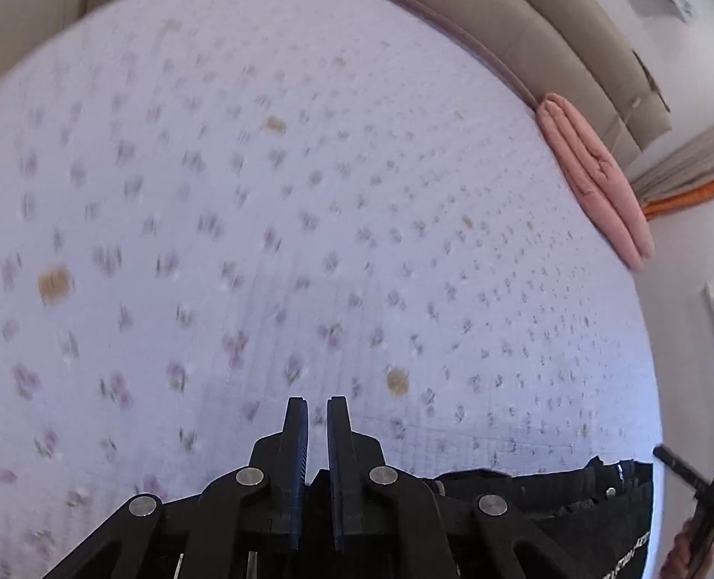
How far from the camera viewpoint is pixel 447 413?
259 mm

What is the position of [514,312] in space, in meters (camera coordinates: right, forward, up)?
(0.187, 0.382, -0.024)

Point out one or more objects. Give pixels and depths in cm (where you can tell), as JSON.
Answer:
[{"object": "beige headboard", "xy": [525, 12]}, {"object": "garment", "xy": [593, 519]}, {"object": "folded pink blanket", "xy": [593, 176], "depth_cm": 83.2}]

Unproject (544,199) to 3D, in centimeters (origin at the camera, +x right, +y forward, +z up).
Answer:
(41.2, 66.7, 20.1)

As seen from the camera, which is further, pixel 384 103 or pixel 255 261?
pixel 384 103

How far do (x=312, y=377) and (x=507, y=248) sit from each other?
0.34m

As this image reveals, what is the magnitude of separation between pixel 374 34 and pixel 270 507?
0.78 metres

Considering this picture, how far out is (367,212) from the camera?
0.985 feet

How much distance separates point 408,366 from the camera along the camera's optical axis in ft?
0.83

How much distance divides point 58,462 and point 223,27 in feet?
1.56

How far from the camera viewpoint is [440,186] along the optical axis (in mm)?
397

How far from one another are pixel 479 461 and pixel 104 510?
275 mm

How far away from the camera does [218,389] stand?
0.571 feet

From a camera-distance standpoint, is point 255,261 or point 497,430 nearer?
point 255,261

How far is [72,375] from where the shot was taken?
0.13 m

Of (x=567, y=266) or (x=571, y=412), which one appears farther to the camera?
(x=567, y=266)

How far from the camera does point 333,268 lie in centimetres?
25.3

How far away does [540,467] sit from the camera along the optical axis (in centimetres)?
30.9
